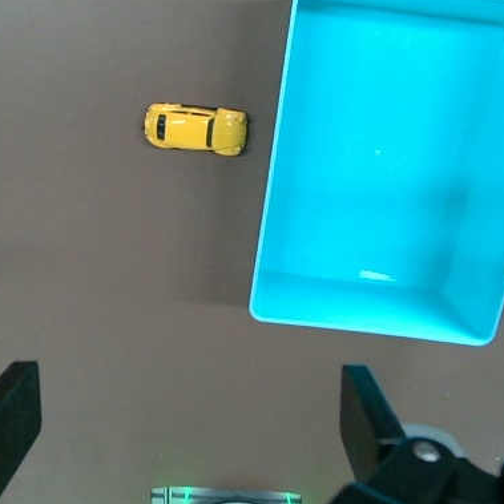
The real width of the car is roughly 4 centimeters.
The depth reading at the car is 52 centimeters.
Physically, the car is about 11 centimeters in length.
